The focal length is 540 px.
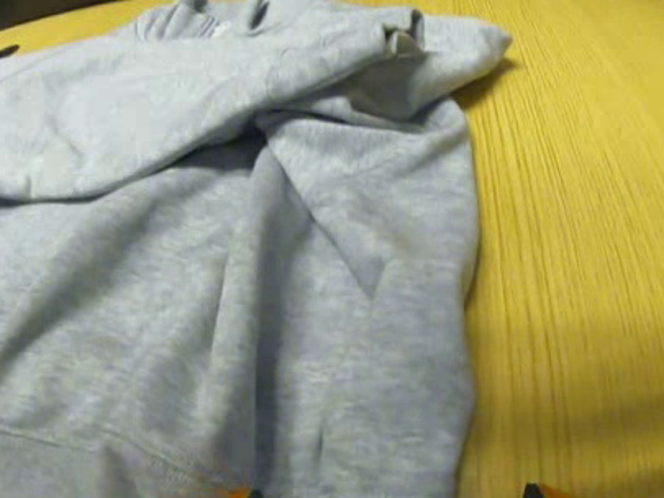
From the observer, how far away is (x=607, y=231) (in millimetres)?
220

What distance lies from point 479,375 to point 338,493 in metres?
0.069

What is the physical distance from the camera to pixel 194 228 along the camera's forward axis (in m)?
0.236

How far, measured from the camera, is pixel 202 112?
0.257 metres

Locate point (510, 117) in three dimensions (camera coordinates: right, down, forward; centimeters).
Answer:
(10.5, -9.2, 29.5)

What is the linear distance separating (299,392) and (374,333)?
3.5 cm

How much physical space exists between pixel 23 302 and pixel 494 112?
279 millimetres

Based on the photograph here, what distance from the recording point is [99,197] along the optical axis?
0.258 m

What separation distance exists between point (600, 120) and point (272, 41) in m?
0.231

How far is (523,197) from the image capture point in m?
0.242

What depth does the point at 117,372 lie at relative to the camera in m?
0.183

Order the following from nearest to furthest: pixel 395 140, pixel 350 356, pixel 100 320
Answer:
pixel 350 356 < pixel 100 320 < pixel 395 140

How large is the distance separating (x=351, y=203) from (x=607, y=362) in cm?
12.6

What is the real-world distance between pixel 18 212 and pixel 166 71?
142 millimetres

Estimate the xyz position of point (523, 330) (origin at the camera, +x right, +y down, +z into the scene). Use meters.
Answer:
(0.073, 0.035, 0.189)

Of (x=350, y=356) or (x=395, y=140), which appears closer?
(x=350, y=356)

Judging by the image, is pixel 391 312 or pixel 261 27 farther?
pixel 261 27

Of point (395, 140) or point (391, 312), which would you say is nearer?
point (391, 312)

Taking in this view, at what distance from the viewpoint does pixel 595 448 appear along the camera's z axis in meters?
0.150

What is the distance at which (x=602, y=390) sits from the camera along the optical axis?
165 millimetres

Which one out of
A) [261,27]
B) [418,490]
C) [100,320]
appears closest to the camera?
[418,490]

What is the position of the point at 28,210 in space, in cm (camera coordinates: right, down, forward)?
(-17.2, -2.7, 26.1)

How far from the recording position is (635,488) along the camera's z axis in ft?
0.446
